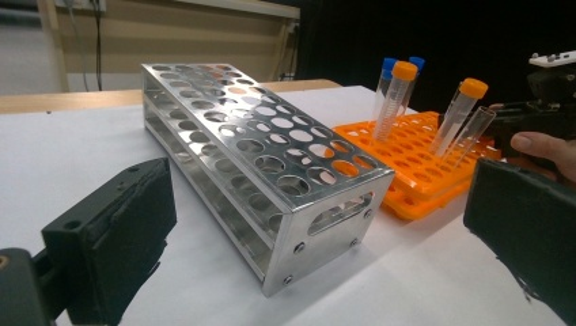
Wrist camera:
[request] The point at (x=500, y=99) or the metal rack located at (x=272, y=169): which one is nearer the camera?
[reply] metal rack located at (x=272, y=169)
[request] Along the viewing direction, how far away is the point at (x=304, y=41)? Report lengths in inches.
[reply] 59.6
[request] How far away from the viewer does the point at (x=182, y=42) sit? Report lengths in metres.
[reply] 1.521
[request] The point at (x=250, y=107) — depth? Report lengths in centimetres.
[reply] 25.2
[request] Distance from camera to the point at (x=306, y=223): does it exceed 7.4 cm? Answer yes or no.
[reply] yes
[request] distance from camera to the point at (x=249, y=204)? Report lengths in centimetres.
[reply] 19.2
